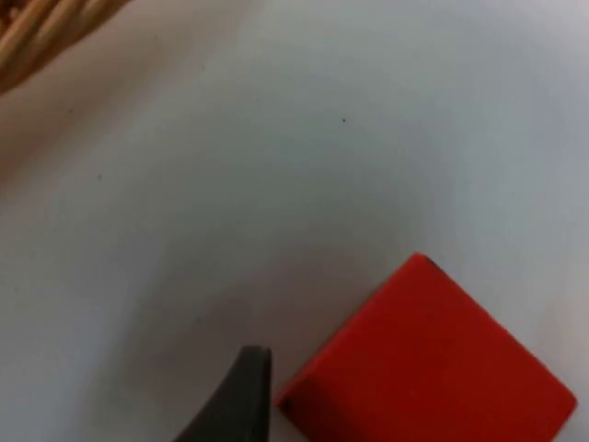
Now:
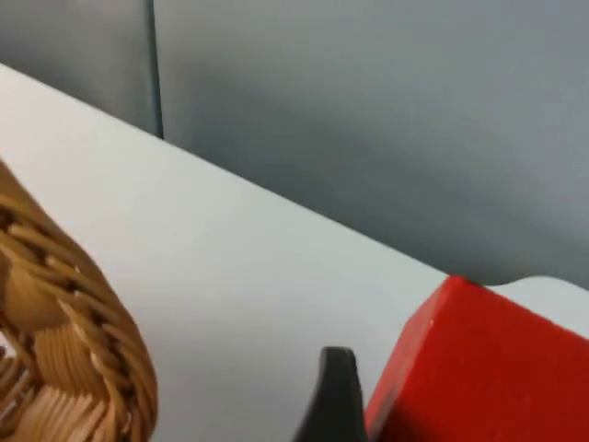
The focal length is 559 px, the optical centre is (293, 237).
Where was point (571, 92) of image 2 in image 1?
out of view
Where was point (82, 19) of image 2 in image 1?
out of view
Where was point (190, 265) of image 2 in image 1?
out of view
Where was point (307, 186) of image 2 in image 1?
out of view
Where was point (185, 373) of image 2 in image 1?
out of view
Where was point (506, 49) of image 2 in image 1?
out of view
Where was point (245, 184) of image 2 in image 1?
out of view
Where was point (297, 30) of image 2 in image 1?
out of view
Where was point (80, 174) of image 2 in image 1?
out of view
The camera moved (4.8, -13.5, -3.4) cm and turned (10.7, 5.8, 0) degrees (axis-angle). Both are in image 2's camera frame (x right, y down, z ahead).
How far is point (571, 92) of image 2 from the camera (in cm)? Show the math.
Same point in image 1: out of view, so can't triangulate
Estimated depth ≈ 28.3 cm
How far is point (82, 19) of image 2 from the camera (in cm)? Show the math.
Same point in image 1: out of view, so can't triangulate
Estimated depth ≈ 39.7 cm
